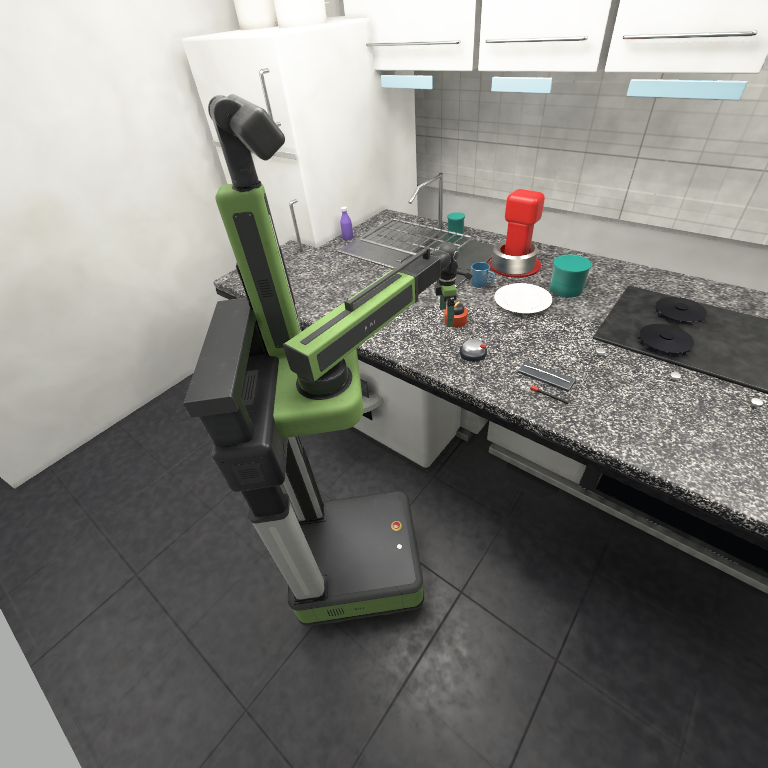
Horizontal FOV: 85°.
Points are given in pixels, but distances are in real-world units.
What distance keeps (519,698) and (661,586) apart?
82.5 cm

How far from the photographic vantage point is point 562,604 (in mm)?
1869

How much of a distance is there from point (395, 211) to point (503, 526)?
213.6cm

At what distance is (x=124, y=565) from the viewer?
7.117 ft

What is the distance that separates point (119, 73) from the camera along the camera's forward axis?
7.305ft

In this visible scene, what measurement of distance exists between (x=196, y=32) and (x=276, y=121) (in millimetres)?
880

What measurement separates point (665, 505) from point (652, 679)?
686 mm

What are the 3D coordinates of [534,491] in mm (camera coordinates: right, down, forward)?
(819, 585, 2288)

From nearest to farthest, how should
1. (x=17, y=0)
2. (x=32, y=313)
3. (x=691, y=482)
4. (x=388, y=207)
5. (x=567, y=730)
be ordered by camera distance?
1. (x=691, y=482)
2. (x=567, y=730)
3. (x=17, y=0)
4. (x=32, y=313)
5. (x=388, y=207)

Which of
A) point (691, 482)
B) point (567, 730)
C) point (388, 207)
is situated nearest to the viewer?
point (691, 482)

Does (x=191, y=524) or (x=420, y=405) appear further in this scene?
(x=191, y=524)

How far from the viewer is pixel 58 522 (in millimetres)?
2389

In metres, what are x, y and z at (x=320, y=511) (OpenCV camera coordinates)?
(-0.292, 0.587, 1.934)

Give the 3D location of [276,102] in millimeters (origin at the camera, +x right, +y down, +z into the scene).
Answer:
(-541, -1417, 2115)

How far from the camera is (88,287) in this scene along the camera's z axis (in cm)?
249.2

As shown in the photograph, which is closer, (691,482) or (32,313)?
(691,482)

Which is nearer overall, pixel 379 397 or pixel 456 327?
pixel 456 327

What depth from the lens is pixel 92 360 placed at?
2664mm

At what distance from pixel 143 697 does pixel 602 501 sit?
2.269 metres

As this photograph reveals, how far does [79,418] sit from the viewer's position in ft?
8.976

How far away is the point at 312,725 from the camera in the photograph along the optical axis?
5.346ft

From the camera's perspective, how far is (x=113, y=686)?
1.779 metres

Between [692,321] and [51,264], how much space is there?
3174 millimetres
